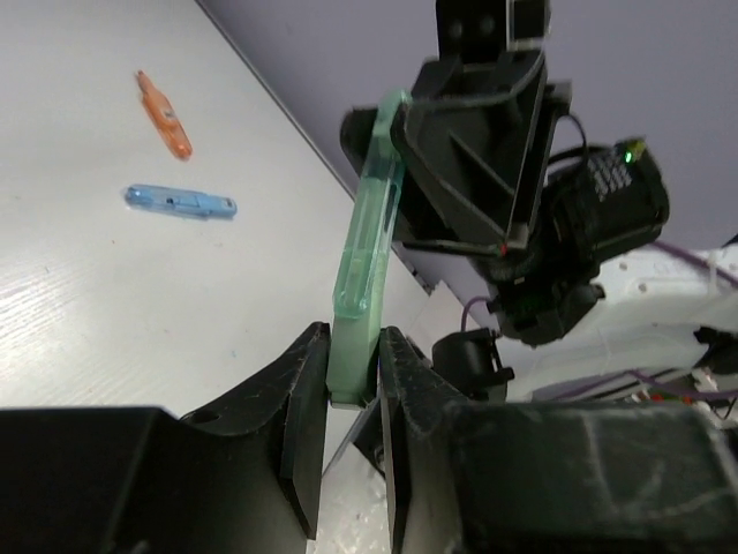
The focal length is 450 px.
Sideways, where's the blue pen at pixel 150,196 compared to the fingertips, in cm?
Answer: left by 20.8
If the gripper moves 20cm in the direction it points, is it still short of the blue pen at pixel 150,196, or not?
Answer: yes
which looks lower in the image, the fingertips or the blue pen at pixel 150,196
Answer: the fingertips
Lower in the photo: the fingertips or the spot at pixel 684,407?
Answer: the spot at pixel 684,407
